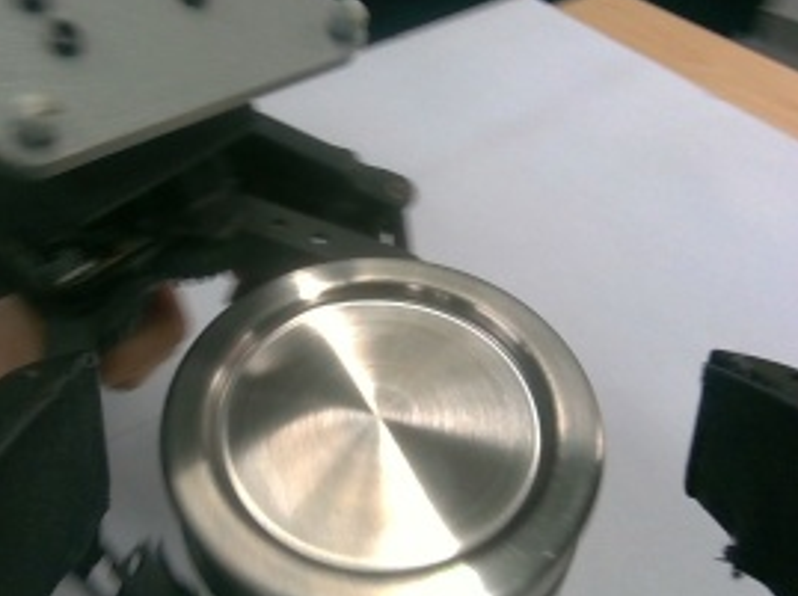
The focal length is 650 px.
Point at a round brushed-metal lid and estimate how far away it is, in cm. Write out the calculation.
Position in the image: (384, 419)
Edge pixels: (167, 467), (597, 467)
Apparent size = 597 − 167 = 430 px
Real size ≈ 6.9 cm
Distance from the camera = focal length × real size ÷ apparent size = 650 × 6.9 ÷ 430 = 10.4 cm
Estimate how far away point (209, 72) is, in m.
0.09
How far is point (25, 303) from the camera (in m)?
0.13
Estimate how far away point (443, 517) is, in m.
0.10
